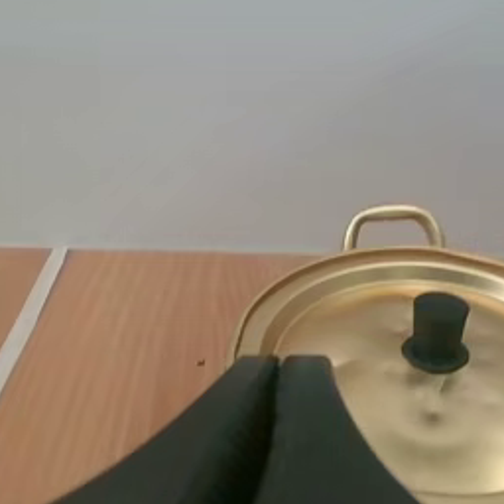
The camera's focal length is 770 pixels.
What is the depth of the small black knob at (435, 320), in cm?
30.4
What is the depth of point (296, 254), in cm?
52.2
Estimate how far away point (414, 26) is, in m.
0.454
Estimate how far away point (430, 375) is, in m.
0.300
